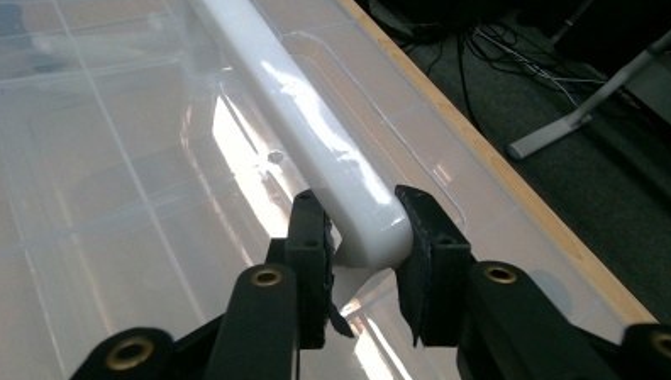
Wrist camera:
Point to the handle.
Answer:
x=344, y=207
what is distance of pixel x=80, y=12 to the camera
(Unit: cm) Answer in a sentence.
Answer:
It's 38 cm away.
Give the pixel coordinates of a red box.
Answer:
I can't find the red box in this picture.
